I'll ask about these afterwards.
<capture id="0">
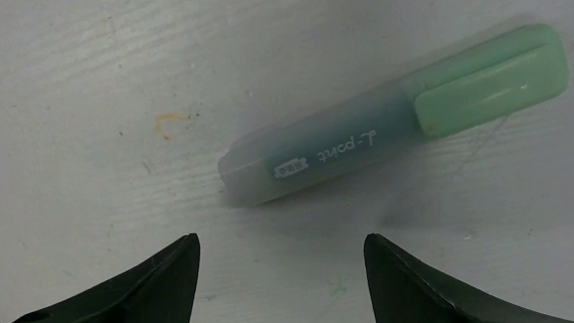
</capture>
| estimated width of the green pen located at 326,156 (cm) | 2.3 |
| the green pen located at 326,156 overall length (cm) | 11.9 |
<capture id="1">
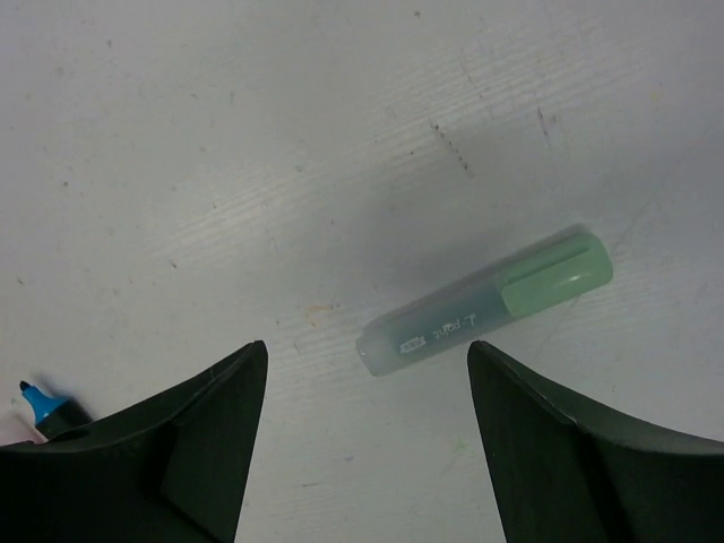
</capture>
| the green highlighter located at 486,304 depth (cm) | 19.7 |
